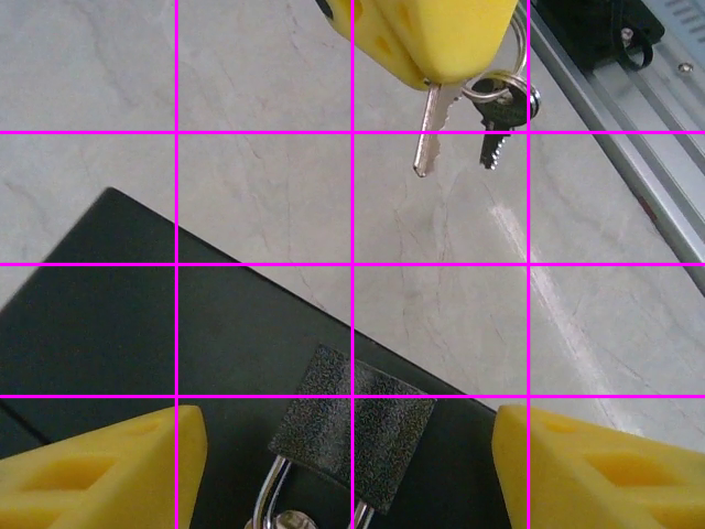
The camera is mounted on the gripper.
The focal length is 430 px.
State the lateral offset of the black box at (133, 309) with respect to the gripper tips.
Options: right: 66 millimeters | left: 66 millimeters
left: 66 millimeters
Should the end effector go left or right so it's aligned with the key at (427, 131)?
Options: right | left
right
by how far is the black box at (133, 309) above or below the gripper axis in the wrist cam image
up: 3 millimeters
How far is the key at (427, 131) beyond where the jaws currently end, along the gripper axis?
23 millimeters
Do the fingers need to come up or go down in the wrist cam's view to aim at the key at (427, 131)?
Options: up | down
up
